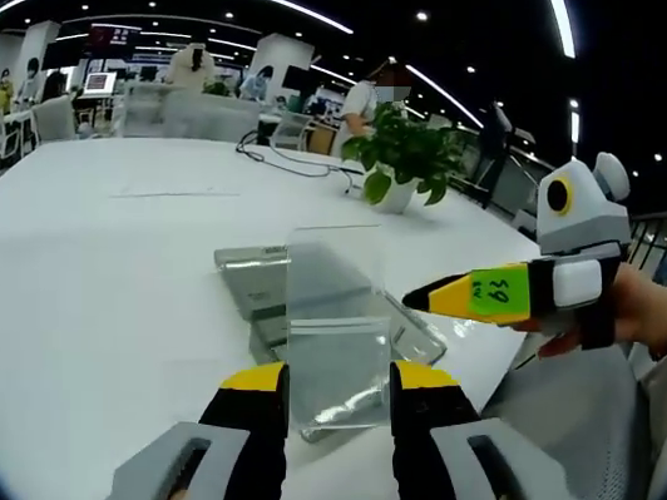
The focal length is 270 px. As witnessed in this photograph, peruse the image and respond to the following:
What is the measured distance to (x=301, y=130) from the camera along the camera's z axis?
3.092m

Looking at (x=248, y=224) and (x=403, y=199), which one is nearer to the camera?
(x=248, y=224)

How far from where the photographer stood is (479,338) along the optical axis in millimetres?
349

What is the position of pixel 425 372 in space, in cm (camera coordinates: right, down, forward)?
(3.7, 4.9, 9.3)

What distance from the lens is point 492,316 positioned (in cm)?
10.8

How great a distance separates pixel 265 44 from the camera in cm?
419.2

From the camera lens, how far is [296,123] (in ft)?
9.764

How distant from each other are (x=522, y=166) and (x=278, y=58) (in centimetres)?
576.0

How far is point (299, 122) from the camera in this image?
2.999 metres

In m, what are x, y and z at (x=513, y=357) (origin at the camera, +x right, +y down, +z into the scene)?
(0.286, 0.173, 0.324)

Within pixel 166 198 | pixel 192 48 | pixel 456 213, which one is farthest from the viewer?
pixel 192 48

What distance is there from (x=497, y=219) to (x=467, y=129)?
4530mm

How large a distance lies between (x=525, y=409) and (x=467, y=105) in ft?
20.252

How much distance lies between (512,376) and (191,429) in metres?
0.391

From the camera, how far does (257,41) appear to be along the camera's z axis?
439.6cm

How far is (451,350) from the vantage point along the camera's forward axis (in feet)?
1.021

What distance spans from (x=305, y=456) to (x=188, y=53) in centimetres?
251.7

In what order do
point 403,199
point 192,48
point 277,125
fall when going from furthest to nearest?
point 277,125
point 192,48
point 403,199

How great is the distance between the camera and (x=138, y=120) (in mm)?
1208

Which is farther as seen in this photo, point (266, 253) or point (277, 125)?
point (277, 125)

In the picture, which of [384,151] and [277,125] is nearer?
[384,151]

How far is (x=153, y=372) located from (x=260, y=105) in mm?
1207

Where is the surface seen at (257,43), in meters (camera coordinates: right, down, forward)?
(-1.705, -4.584, 4.363)
